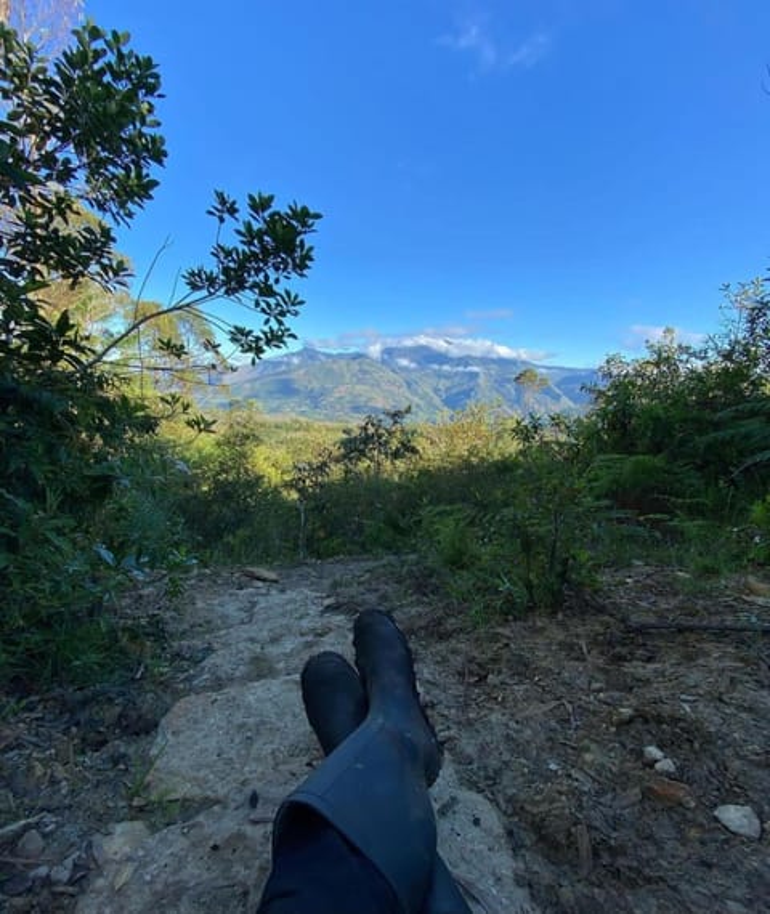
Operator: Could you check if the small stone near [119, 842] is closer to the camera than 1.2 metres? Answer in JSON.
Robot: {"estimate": true}
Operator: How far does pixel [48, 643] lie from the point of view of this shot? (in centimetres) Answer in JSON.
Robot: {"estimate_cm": 89.4}
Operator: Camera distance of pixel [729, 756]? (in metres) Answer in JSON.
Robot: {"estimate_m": 0.695}
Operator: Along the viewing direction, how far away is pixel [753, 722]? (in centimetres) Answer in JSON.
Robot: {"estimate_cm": 73.9}
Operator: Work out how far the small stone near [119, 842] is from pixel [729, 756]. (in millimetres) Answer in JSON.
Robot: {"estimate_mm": 745}
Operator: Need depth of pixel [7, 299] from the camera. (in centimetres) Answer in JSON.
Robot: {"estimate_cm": 71.8}
